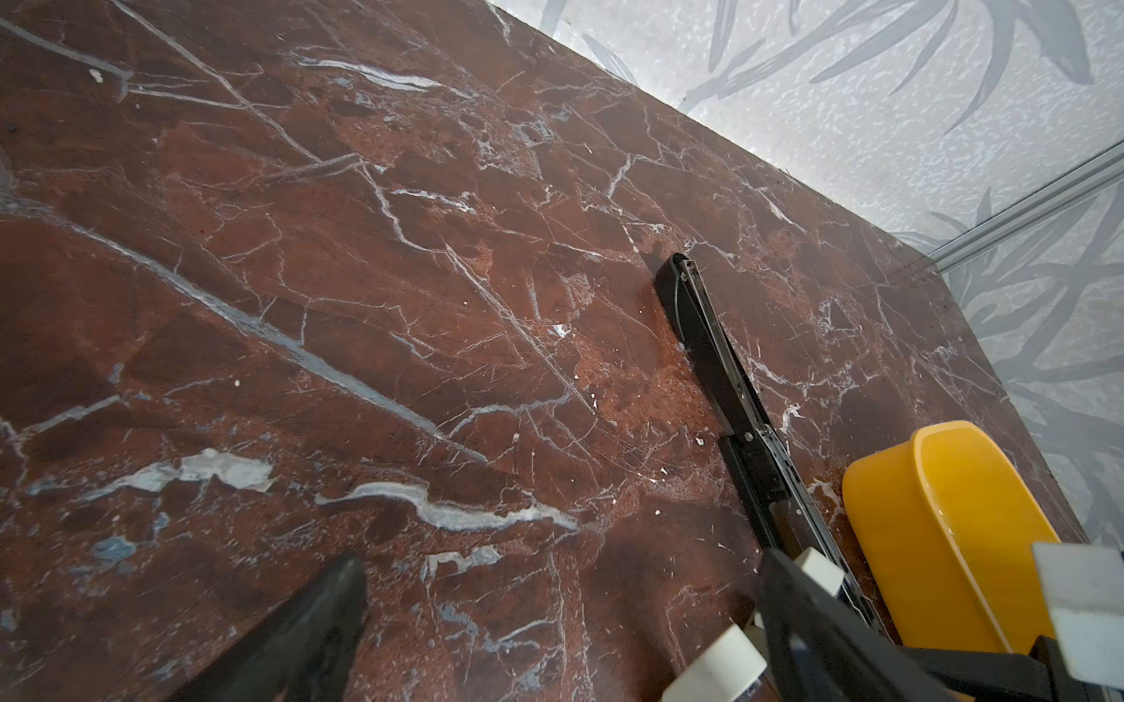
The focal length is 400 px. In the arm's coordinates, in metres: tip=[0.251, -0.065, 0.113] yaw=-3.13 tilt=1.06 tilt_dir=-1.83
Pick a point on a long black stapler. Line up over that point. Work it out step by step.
Long black stapler: at (712, 353)
Going straight down, the gripper lands at: (454, 589)
Error right in the picture ≈ 0.167 m
Error up in the picture ≈ 0.142 m
Picture right, in the arm's axes = (cos(yaw), sin(yaw)) = (cos(-3.13), sin(-3.13)) = (-1.000, -0.012)
Picture up, in the arm's axes = (-sin(yaw), cos(yaw)) = (0.012, -1.000)
Move = error right × picture right + error up × picture up = 0.167 × (-1.000, -0.012) + 0.142 × (0.012, -1.000) = (-0.165, -0.144) m
Goal = tip + move = (0.251, -0.065) + (-0.165, -0.144) = (0.086, -0.209) m
Distance to move = √((-0.165)² + (-0.144)²) = 0.219 m
Lined up before moving (within 0.02 m)? 0.219 ≥ 0.02, so no
